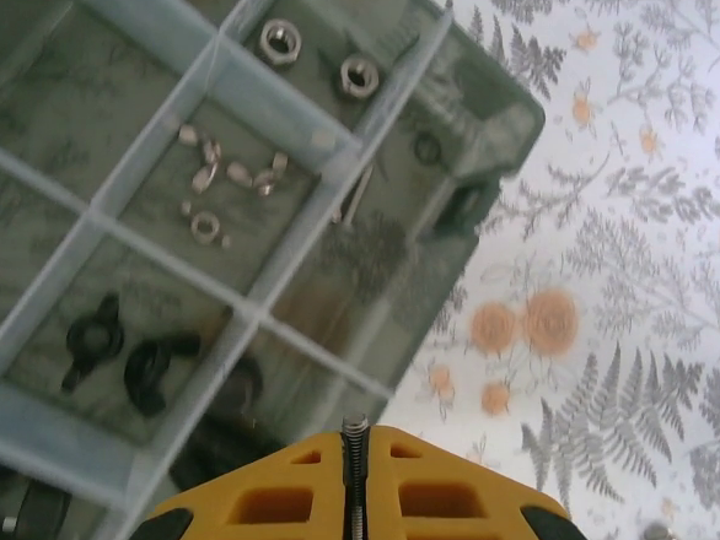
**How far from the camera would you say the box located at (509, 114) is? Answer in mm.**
235 mm

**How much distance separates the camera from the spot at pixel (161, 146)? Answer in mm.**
198 mm

